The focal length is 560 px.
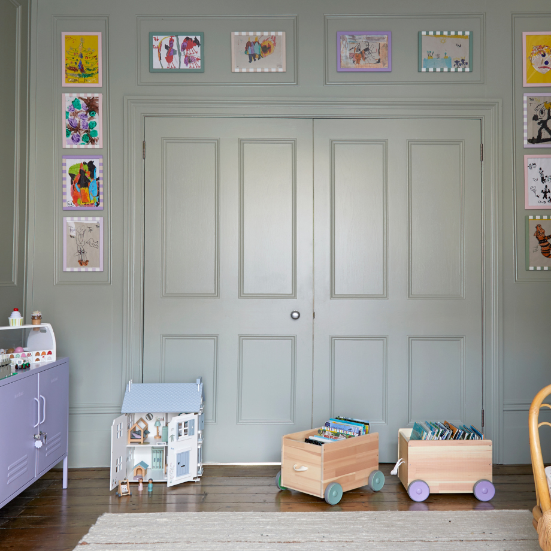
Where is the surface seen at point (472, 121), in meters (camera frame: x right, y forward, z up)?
(1.25, 3.55, 0.97)

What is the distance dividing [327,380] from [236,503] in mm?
991

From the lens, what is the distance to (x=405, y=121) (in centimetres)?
355

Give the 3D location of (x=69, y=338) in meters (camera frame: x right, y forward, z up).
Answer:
(-1.30, 3.49, -0.40)

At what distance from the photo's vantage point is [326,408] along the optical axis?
3509 mm

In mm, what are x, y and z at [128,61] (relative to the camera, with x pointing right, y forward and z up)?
(-929, 3515, 1352)

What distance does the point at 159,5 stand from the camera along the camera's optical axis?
3523mm

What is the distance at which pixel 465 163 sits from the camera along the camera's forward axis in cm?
354

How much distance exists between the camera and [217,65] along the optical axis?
353cm

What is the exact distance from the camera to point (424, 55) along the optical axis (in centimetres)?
354

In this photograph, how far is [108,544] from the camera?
7.78 feet

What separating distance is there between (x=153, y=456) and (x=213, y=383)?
584mm

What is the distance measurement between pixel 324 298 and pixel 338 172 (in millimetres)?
808

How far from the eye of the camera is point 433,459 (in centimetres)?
297

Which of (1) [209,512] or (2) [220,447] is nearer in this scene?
(1) [209,512]

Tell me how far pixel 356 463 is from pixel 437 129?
2103mm

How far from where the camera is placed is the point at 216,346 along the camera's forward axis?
3508mm

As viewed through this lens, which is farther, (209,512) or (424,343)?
(424,343)

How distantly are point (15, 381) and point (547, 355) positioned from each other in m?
3.06

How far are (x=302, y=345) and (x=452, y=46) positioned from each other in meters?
2.11
